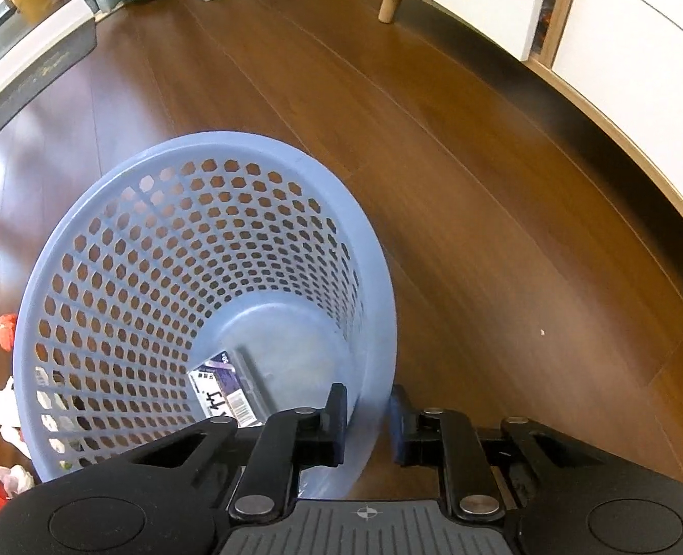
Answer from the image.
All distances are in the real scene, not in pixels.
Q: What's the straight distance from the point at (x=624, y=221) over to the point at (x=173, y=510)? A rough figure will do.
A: 543 mm
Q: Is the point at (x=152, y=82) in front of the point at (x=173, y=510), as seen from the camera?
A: No
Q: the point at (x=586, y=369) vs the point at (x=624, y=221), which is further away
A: The point at (x=624, y=221)
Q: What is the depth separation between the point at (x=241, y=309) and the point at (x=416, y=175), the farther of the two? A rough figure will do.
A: 192 mm
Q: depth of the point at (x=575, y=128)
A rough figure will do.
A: 468 mm
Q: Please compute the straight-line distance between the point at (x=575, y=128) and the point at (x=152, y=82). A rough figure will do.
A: 814 mm
